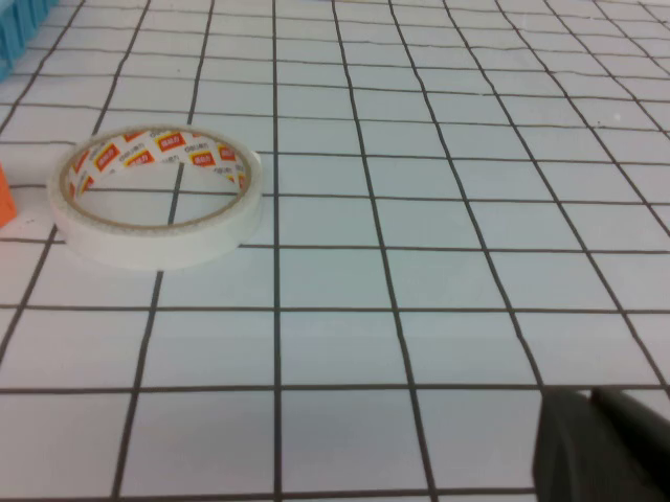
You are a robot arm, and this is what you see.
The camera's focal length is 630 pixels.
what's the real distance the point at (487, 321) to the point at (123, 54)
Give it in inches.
12
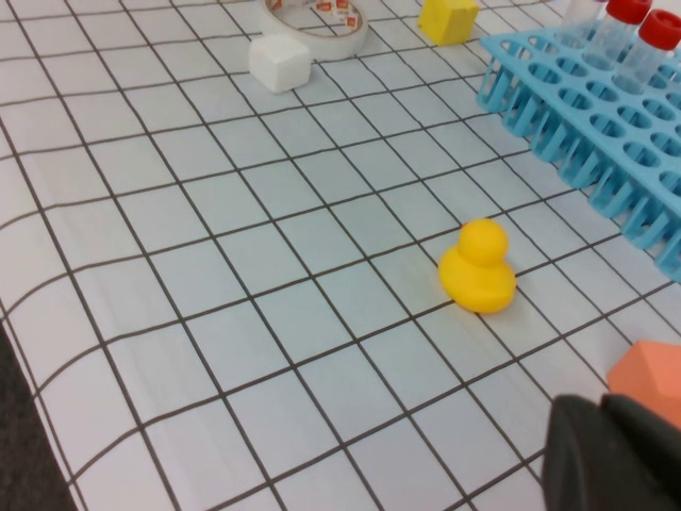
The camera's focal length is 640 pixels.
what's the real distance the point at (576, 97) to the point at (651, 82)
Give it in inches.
4
